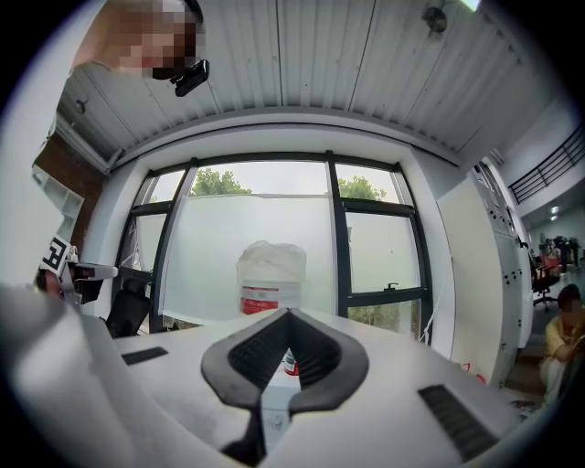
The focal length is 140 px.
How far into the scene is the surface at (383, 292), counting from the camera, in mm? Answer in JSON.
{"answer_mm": 972}
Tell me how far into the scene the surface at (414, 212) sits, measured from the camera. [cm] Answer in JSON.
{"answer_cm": 116.5}
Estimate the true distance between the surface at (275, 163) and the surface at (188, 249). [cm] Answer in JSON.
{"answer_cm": 127.2}
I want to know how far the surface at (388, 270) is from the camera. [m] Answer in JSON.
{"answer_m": 1.037}
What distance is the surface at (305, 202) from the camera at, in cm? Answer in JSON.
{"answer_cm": 125.8}
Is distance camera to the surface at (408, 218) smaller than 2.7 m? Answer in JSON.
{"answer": true}
